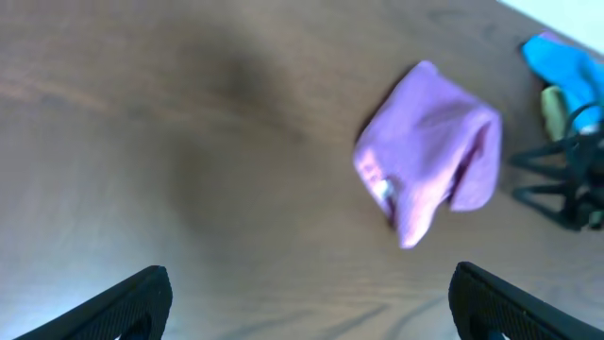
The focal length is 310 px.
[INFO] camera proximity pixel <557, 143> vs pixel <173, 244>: Pixel <173, 244>
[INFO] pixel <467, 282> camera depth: 8.1 cm
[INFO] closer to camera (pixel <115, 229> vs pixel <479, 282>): Pixel <479, 282>
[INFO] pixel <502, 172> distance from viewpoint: 48.9 cm
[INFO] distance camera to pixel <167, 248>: 26.4 cm
